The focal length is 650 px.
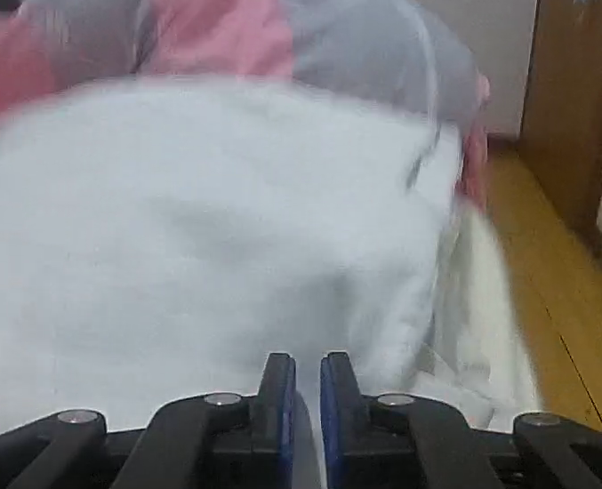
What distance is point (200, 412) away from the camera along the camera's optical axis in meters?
0.088

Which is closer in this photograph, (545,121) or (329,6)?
(329,6)

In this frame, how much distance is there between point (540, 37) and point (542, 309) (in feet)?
3.966

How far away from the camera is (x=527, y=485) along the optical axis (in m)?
0.078

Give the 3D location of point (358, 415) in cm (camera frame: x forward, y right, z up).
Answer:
(9.6, 0.9, -2.5)

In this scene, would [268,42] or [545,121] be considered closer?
[268,42]

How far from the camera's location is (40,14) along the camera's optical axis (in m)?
0.648

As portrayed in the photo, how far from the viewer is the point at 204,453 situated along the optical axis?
0.082m

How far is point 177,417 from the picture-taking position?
0.087 metres

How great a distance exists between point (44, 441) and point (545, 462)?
63mm

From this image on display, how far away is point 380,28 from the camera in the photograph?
0.740 metres

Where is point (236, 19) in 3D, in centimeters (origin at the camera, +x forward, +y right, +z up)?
(72.6, -7.4, 25.7)

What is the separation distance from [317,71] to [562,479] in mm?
688

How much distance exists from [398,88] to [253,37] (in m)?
0.173

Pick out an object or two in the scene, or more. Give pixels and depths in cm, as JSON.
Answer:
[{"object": "yellow wooden floor", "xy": [587, 303], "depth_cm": 157.4}]

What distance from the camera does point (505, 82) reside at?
248.4 cm

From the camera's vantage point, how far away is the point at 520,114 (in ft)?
8.110
